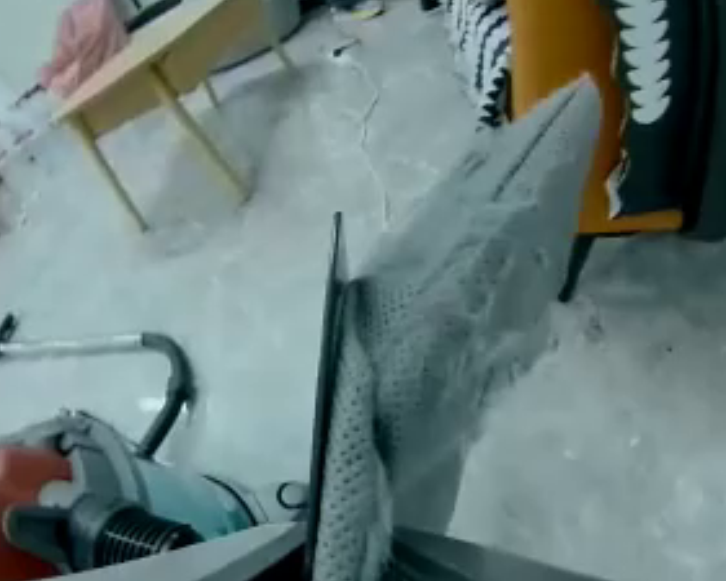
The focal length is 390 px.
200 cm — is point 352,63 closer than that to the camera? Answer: yep
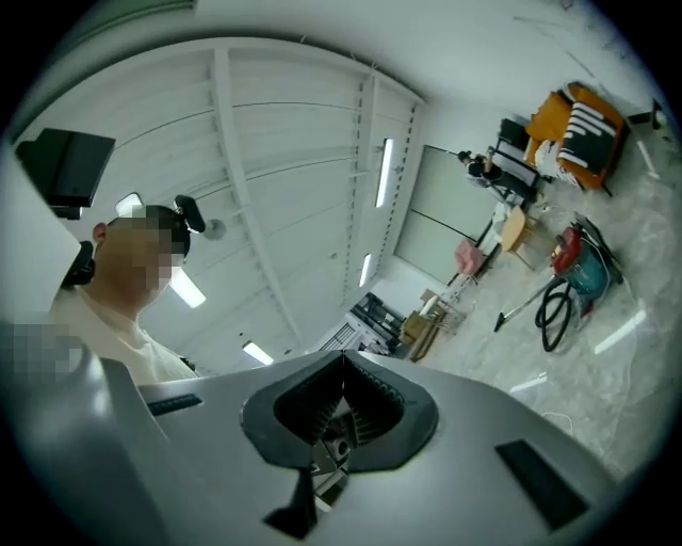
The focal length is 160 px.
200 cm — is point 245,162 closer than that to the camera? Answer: yep
